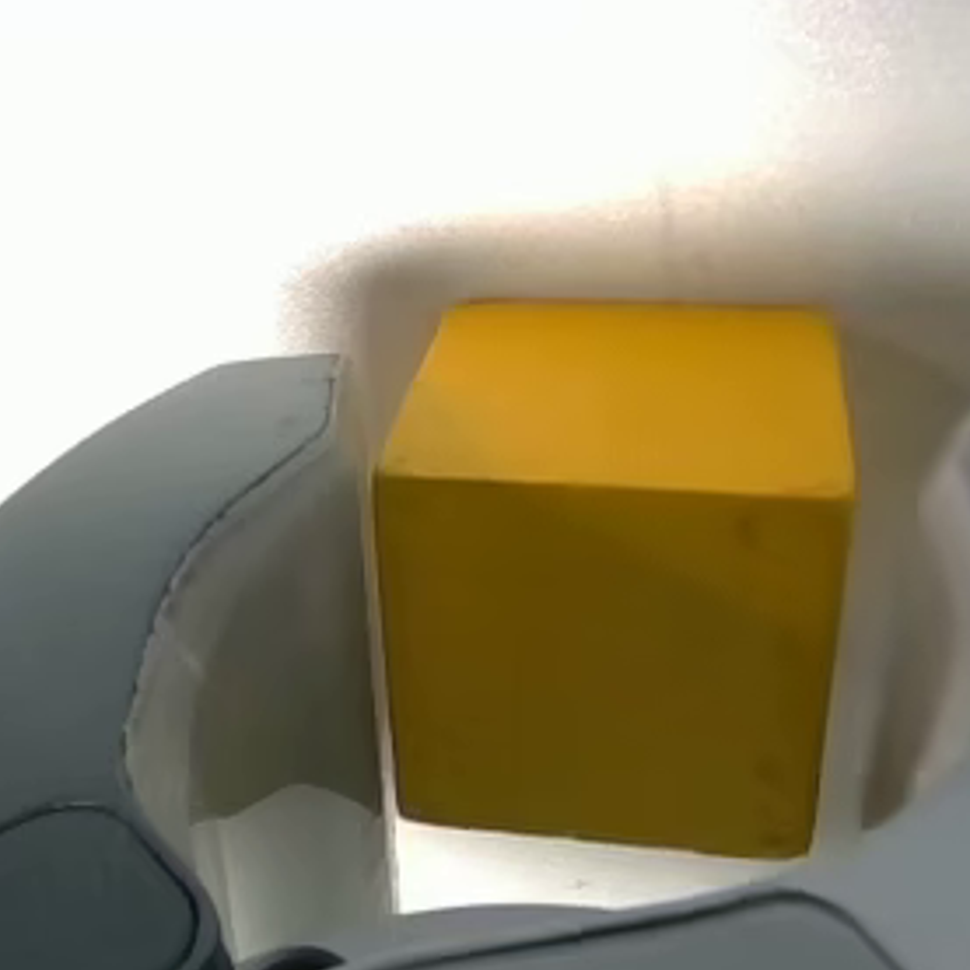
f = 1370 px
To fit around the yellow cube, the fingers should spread 0.039 metres.
